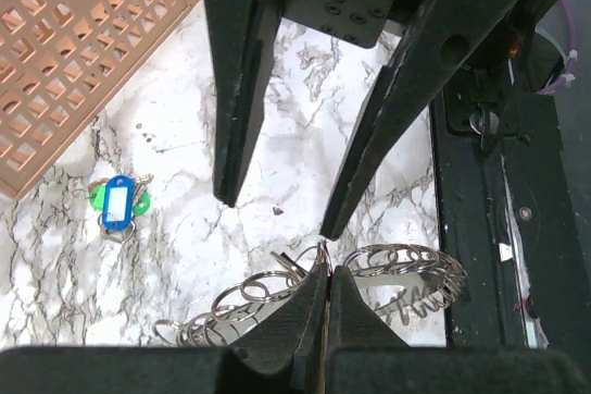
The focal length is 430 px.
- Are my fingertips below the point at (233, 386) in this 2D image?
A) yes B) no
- B) no
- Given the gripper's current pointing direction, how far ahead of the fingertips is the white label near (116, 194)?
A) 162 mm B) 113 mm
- A) 162 mm
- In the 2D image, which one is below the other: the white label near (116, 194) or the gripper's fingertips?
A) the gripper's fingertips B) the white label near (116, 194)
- A) the gripper's fingertips
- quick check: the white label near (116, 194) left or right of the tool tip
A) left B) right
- A) left
